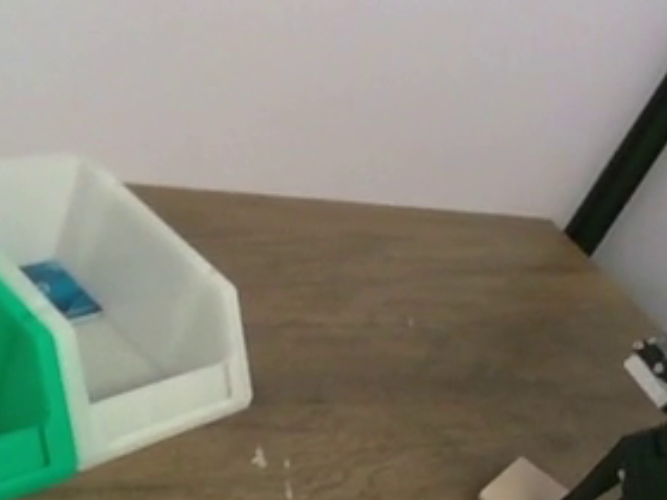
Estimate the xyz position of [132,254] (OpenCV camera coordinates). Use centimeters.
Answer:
(-11.9, 0.3, 55.5)

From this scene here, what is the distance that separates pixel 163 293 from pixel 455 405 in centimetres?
23.0

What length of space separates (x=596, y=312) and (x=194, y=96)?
41.0 cm

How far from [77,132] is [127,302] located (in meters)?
0.181

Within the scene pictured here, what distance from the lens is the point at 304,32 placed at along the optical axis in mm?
731

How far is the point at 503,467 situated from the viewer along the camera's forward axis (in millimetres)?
615

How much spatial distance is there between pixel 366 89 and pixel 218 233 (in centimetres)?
17.9

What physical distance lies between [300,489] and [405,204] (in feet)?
1.401

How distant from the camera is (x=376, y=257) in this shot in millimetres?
790

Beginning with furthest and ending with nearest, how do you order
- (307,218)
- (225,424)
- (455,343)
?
(307,218) > (455,343) > (225,424)

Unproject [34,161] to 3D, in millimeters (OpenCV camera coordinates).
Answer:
(-174, -51, 548)

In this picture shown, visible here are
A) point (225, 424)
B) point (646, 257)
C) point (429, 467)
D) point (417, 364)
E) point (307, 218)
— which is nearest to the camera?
point (225, 424)

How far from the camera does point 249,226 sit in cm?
74.9

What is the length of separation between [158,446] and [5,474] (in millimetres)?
114

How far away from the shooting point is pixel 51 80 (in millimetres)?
655

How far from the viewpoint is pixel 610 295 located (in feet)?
2.972

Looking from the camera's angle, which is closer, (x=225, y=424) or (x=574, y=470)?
(x=225, y=424)

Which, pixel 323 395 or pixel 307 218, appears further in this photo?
pixel 307 218

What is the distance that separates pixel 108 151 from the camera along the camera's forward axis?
2.331 feet

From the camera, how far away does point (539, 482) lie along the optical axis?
1.940 ft

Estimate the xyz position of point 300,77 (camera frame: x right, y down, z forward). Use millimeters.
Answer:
(-27, -132, 753)

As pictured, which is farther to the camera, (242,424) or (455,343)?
(455,343)

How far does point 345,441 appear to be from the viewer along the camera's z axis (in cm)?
57.1
